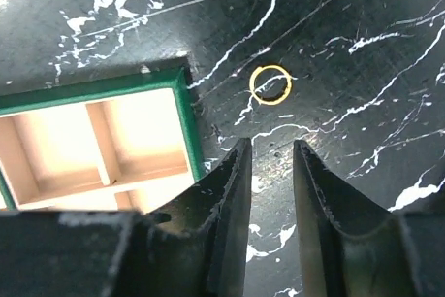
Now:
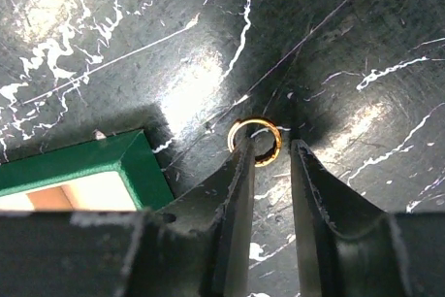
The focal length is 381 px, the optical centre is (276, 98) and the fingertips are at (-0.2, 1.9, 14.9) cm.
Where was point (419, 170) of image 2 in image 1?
[385, 120]
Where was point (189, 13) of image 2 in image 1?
out of view
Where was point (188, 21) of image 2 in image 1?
out of view
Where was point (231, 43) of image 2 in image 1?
[264, 5]
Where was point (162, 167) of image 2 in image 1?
[192, 102]
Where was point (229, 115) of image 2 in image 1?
[253, 62]
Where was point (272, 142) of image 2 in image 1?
[282, 87]
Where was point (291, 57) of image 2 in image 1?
[305, 22]
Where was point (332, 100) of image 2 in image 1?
[330, 58]
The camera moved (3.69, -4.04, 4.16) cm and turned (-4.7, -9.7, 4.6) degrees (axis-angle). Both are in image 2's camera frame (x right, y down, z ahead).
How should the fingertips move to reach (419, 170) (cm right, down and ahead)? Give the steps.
Same point in image 1: (385, 120)
Lens distortion: small
With the camera's turn undone = (385, 120) rotated by (4.7, 9.7, -4.6) degrees = (459, 77)
Disparity in y = 77 - 170 = -93 px
Pixels from centre = 77 - 98 = -21 px
Depth = (focal length * move down - pixels from centre * move ahead) / disparity = (381 * (-4.04) - (-21) * 4.16) / (-93) = (-1539.24 - (-87.36)) / (-93) = -1451.88 / (-93) = 15.6 cm
Right of the camera = (x - centre x) * depth / focal length = (419 - 276) * 15.6 / 381 = 5.9 cm
Down from the camera = (y - centre y) * depth / focal length = (170 - 98) * 15.6 / 381 = 2.9 cm
Offset = (right, down, depth) - fingertips = (5.9, 2.9, 15.6) - (-0.2, 1.9, 14.9) = (6.1, 1.0, 0.7) cm
Between the fingers? no
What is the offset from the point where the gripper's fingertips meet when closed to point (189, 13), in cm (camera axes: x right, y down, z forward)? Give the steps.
Same point in image 1: out of view, so can't triangulate
Depth ~ 13.2 cm
Right of the camera = (x - centre x) * depth / focal length = (189 - 276) * 13.2 / 381 = -3.0 cm
Down from the camera = (y - centre y) * depth / focal length = (13 - 98) * 13.2 / 381 = -2.9 cm
Offset = (right, down, depth) - fingertips = (-3.0, -2.9, 13.2) - (-0.2, 1.9, 14.9) = (-2.8, -4.8, -1.7) cm
Between the fingers? no
